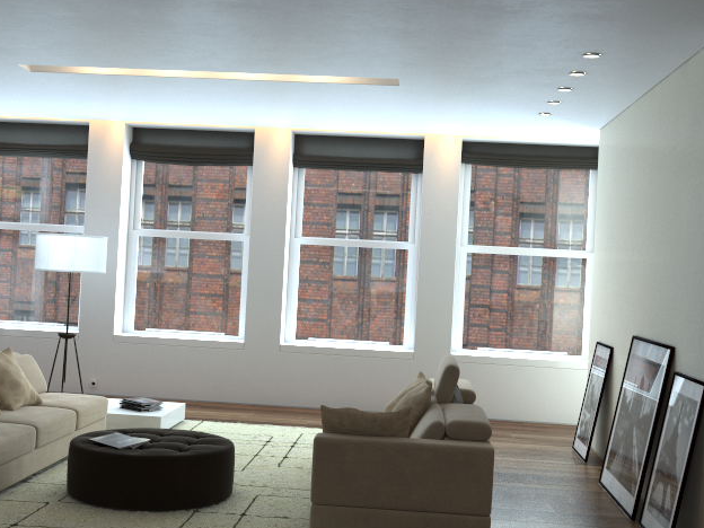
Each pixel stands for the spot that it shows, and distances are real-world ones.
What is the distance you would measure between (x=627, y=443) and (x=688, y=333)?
48.2 inches

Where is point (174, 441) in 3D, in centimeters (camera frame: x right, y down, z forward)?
(-115, 115, 646)

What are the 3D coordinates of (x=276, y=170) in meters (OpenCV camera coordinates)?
(-0.81, -1.01, 10.84)

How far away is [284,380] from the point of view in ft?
35.5

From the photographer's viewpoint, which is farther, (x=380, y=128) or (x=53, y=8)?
(x=380, y=128)

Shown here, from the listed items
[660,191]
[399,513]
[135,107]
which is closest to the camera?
[399,513]

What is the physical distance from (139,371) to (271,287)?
1.73 meters

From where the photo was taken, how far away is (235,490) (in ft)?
21.8

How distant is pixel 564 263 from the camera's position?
10967mm

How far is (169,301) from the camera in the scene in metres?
11.3

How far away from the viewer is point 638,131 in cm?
792

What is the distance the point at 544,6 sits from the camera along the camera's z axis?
5.40 m

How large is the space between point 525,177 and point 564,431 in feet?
9.20

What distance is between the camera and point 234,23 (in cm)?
613

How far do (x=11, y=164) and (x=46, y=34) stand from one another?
16.7 ft

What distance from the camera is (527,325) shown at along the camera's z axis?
432 inches

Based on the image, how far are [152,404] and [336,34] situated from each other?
4.05 m

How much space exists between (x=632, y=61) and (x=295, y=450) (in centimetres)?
401

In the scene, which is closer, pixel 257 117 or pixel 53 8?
pixel 53 8

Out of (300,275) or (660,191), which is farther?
(300,275)

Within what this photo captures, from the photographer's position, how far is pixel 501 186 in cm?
1106

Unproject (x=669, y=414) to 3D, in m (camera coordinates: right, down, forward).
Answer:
(1.98, 0.94, 6.26)

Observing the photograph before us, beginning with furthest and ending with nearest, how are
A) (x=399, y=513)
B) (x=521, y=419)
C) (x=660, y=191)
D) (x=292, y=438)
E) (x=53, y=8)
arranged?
1. (x=521, y=419)
2. (x=292, y=438)
3. (x=660, y=191)
4. (x=53, y=8)
5. (x=399, y=513)
